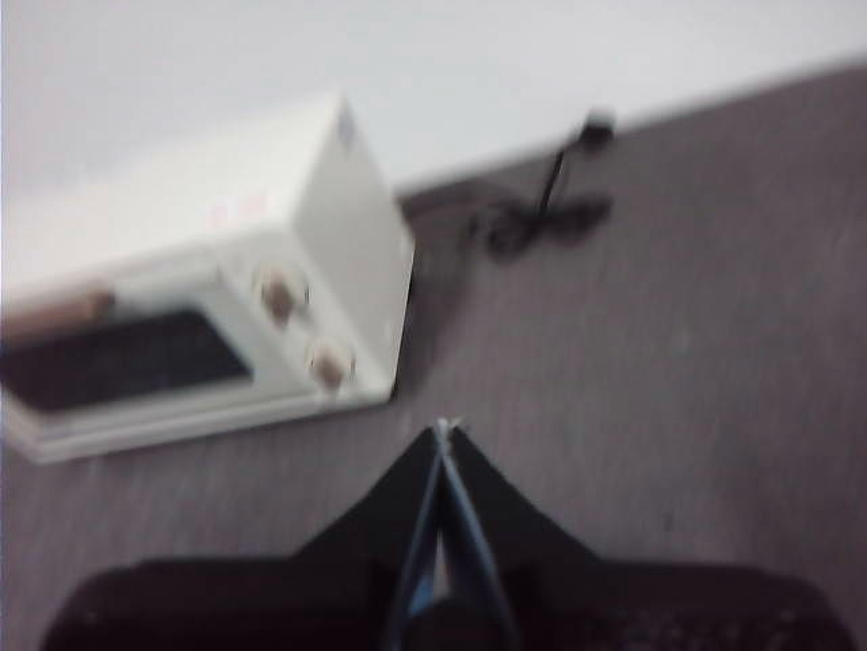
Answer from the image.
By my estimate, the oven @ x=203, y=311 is 42.8 centimetres from the camera.
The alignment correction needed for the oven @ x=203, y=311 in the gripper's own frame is 16.7 centimetres left and 7.5 centimetres down.
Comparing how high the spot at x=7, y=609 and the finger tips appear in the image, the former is lower.
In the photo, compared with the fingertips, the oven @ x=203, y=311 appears higher.
